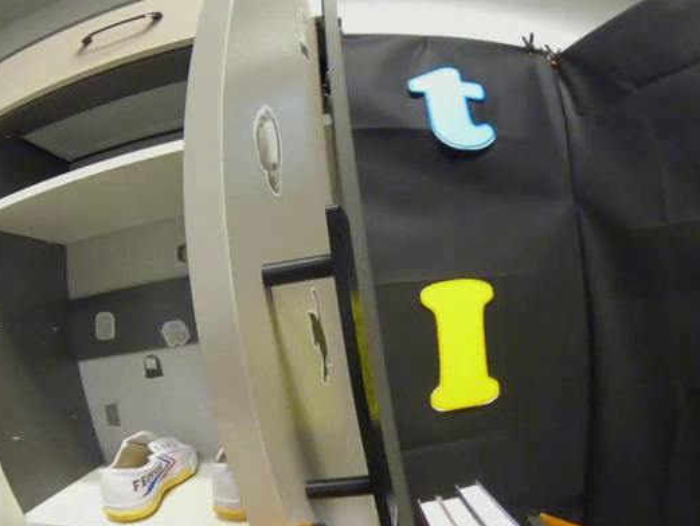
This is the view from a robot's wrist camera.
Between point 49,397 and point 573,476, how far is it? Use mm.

Approx. 1140 mm.

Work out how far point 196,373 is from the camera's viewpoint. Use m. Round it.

Approx. 0.65 m.

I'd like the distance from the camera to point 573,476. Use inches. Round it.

Approx. 33 in.

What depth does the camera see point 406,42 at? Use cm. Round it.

Approx. 107 cm.

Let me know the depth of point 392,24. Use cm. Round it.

Approx. 113 cm.

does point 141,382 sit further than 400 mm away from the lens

Yes.

